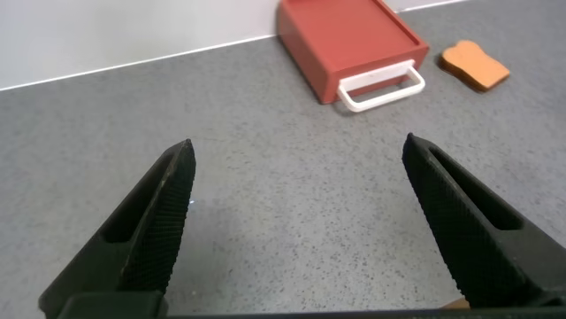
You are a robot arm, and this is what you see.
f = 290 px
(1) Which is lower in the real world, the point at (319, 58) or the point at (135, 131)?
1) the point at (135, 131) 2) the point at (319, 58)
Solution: 1)
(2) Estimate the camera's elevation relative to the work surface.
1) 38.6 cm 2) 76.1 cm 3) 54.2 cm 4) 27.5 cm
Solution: 1)
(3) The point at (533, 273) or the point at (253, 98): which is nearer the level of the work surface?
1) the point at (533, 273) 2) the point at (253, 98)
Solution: 2)
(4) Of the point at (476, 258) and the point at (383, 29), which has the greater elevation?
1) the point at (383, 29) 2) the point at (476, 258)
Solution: 2)
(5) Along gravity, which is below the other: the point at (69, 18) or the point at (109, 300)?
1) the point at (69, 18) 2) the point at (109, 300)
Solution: 1)
